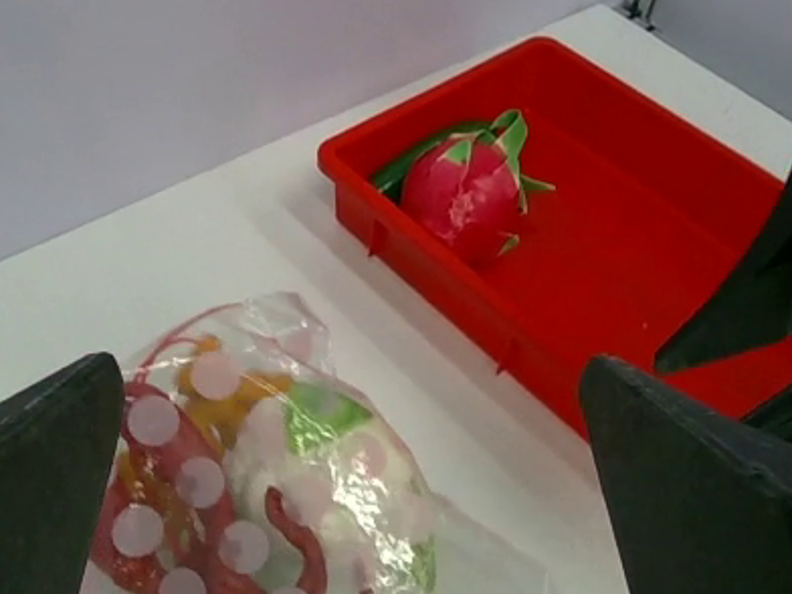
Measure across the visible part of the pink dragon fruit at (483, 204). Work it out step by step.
True size ≈ 9.5 cm
Edges: (451, 138), (506, 249)
Size in pixels = √((506 − 451)² + (249 − 138)²) = 124 px
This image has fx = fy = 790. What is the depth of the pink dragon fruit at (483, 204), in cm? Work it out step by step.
Depth = focal length × true size ÷ size in pixels = 790 × 9.5 ÷ 124 = 60.5 cm
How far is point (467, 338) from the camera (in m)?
0.613
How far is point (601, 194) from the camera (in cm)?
72.8
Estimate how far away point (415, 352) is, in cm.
60.0
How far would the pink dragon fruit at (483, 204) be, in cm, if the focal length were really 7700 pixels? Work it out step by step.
Depth = focal length × true size ÷ size in pixels = 7700 × 9.5 ÷ 124 = 589.9 cm
